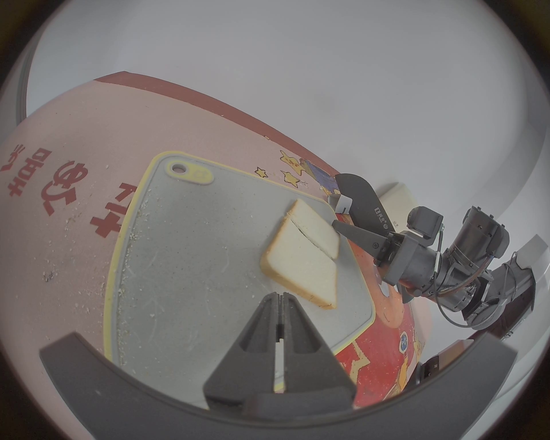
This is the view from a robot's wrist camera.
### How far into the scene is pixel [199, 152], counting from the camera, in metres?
0.150

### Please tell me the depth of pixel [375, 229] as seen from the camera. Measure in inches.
9.5

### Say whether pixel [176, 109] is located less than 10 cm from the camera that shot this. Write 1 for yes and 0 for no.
0

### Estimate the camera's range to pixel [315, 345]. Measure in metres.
0.047

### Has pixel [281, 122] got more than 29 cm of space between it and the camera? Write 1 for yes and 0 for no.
1

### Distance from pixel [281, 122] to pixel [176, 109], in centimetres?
26.6

